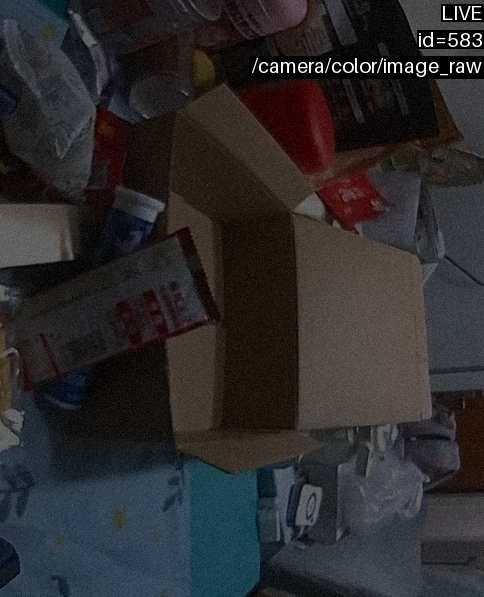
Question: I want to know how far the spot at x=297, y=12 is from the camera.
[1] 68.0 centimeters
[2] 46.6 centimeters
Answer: 2

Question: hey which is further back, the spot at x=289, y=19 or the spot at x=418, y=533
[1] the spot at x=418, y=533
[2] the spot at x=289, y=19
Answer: 1

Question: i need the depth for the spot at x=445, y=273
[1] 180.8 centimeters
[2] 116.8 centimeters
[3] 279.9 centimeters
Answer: 2

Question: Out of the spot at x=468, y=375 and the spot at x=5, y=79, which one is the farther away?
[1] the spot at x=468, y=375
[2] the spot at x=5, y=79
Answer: 1

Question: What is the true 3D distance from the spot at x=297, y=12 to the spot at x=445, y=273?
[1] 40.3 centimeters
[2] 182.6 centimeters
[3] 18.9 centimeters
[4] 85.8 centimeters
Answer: 4

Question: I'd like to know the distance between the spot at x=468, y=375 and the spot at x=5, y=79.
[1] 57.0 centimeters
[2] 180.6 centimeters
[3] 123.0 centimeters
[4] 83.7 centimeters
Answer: 3

